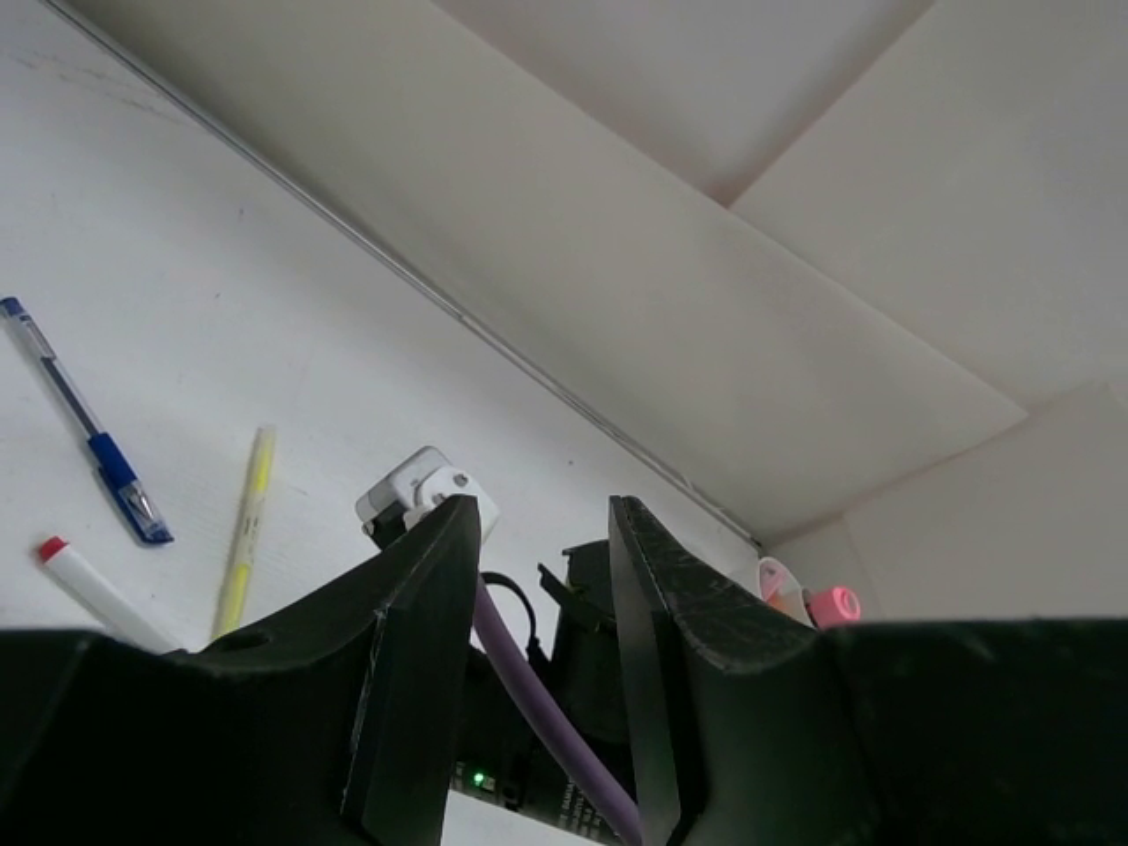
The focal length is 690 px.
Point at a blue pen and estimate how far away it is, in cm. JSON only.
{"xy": [115, 471], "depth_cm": 34.5}
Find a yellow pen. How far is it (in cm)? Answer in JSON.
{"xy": [233, 598], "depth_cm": 36.6}
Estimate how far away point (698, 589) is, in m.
0.091
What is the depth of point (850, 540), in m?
1.006
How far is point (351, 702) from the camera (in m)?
0.065
